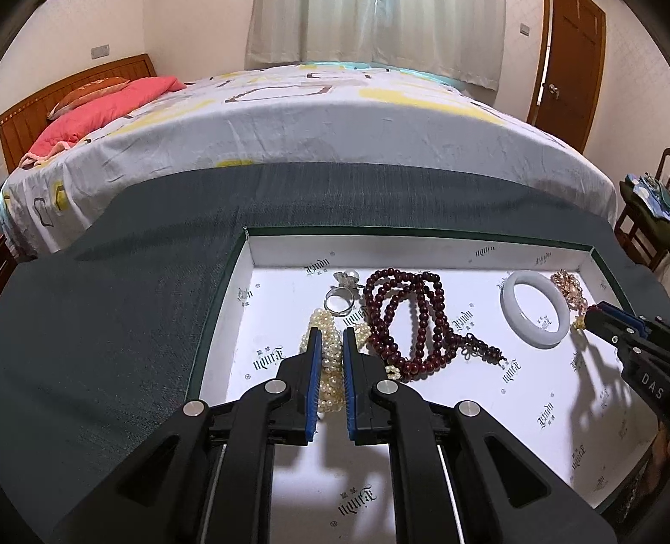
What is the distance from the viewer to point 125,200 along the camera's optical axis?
0.303 m

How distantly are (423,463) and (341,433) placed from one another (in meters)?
0.081

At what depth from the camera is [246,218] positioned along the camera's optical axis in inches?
9.83

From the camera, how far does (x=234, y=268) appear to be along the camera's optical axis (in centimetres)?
15.3

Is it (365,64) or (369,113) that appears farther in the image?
(365,64)

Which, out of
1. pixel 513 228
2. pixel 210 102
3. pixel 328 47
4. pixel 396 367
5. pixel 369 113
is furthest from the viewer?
pixel 328 47

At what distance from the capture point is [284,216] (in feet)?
0.835

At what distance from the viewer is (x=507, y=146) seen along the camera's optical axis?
1.078 feet

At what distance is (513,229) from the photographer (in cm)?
25.8

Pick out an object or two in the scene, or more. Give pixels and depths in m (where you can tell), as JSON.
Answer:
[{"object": "white-lined green tray", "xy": [419, 260], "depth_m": 0.185}, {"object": "bed", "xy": [312, 123], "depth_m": 0.342}, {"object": "silver ring", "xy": [339, 300]}, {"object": "pearl necklace", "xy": [331, 380]}]

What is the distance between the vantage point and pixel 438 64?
1180 mm

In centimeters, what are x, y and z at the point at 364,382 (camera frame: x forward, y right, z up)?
(7.9, 0.9, -3.5)

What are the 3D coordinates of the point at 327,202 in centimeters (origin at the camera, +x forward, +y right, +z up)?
(27.4, -0.8, 7.4)

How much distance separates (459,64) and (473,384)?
187.9cm

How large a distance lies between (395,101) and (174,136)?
372 mm

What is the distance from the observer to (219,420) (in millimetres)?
62

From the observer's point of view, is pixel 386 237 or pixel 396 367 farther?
pixel 386 237

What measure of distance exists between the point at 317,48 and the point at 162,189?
1.527m
